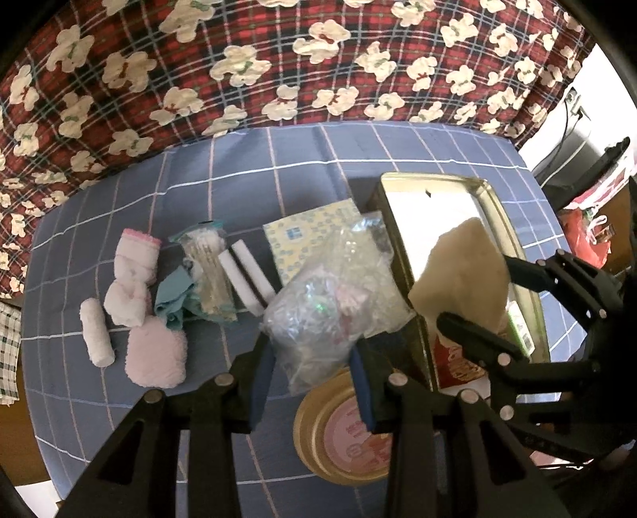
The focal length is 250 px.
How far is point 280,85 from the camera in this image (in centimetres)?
27.0

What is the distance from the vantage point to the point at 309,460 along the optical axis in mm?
158

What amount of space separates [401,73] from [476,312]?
39.2 centimetres

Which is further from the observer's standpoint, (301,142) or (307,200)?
(301,142)

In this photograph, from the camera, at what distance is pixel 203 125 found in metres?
0.295

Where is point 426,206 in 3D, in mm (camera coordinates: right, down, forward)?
(155, -89, 295)

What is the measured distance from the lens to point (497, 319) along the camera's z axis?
0.378 ft

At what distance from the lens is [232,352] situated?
22.6 cm

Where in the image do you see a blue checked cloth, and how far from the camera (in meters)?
[239, 159], 0.312 meters

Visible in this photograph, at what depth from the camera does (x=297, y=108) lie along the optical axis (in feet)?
1.072

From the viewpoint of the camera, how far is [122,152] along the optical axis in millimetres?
265

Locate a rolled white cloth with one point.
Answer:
(96, 339)

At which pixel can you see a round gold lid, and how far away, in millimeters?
(339, 438), 157 millimeters

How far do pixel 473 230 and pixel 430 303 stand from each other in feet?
0.172

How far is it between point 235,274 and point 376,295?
0.132m

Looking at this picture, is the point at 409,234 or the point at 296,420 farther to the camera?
the point at 409,234

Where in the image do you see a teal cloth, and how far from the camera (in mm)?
[175,299], 190 mm

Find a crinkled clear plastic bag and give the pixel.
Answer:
(331,307)

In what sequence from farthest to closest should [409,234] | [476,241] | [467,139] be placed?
[467,139] → [409,234] → [476,241]

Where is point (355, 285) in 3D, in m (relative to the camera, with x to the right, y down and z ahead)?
(0.019, 0.006, 0.102)

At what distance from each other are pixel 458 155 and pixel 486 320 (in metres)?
0.394

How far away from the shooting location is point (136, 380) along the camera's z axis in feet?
0.584
